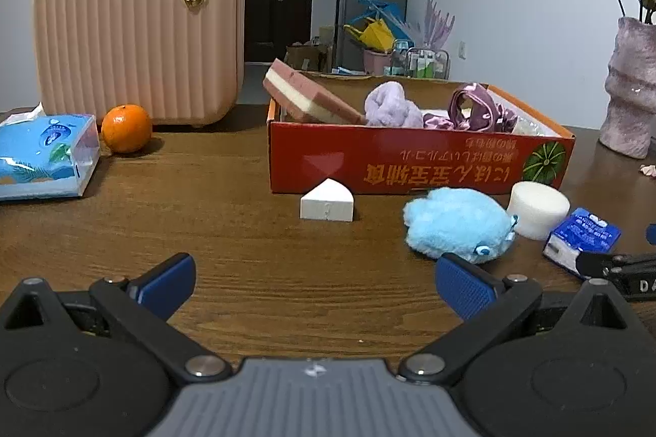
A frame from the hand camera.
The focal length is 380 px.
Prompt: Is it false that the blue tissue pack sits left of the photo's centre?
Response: Yes.

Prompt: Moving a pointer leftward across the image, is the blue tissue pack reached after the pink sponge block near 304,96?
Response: No.

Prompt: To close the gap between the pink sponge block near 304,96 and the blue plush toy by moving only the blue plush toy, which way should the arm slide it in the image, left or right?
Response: Left.

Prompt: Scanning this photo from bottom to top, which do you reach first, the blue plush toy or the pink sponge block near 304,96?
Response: The blue plush toy.

